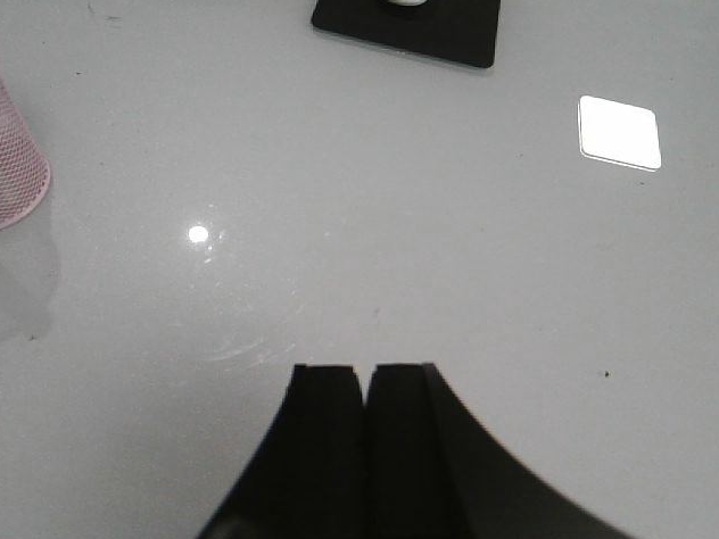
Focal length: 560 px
1. Pixel (x=488, y=97) vs pixel (x=353, y=362): how much deeper into the scene is the first in cm? Just the number.
13.1
2. Check whether pixel (x=238, y=150) lies at a greater depth than pixel (x=221, y=332). Yes or no?
Yes.
3. Taking pixel (x=339, y=264) as the closer one, how much farther is pixel (x=551, y=191) in cm? Just the number.
5.6
4. camera to pixel (x=391, y=220) distance pls
I need it in cm. Just the number.
39.2
5. Estimate the distance that separates pixel (x=488, y=97) and pixel (x=238, y=150). I need it in cm. Just the number.
21.4
